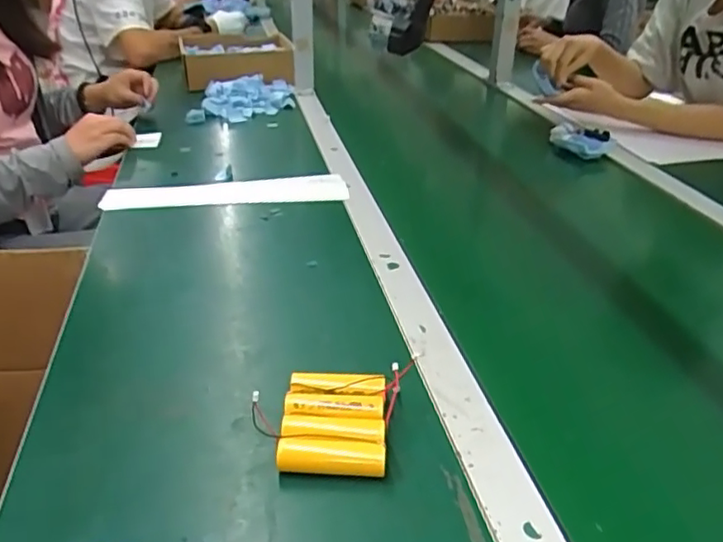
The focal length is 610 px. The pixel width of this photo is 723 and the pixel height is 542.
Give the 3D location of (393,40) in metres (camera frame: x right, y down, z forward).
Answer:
(0.026, -0.185, 0.488)

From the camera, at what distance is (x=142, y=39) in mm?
1484

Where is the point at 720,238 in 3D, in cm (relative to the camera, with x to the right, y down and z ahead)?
(66.1, -6.0, 112.3)

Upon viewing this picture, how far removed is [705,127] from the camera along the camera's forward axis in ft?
3.461

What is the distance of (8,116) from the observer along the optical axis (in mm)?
922

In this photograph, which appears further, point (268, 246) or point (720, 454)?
point (720, 454)

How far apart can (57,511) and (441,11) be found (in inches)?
73.87

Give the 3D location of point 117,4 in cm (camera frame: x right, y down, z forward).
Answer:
(-58.7, -64.1, 146.7)

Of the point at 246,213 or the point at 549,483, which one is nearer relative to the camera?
the point at 246,213

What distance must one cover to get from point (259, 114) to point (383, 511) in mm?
895

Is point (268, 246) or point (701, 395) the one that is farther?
point (701, 395)

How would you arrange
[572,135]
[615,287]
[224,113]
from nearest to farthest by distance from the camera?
1. [572,135]
2. [224,113]
3. [615,287]

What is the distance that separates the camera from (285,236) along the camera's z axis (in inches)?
28.15

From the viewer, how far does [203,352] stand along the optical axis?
20.53 inches

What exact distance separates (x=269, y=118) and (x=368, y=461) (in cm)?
85.8

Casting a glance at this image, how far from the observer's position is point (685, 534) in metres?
1.201

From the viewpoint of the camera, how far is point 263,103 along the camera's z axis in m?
1.163

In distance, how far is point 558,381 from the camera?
1382mm

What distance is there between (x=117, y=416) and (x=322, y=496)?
179 millimetres

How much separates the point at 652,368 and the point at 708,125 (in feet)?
1.657

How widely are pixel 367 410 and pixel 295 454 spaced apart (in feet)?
0.207

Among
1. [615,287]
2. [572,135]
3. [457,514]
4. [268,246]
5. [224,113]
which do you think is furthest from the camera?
[615,287]

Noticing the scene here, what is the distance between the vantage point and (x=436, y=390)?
1.593 feet
